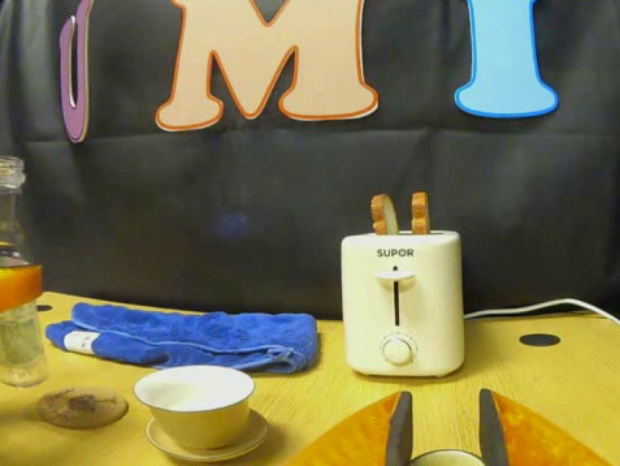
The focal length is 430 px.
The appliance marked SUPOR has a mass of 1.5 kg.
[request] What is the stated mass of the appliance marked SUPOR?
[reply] 1.5 kg
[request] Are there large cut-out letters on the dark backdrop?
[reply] Yes, there are.
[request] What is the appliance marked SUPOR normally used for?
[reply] It is normally used for browning slices of bread with heat.
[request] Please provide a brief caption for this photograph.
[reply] Toaster, cup and blue cloth on a table
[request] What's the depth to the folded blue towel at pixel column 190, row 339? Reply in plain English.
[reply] Approximately 521mm.
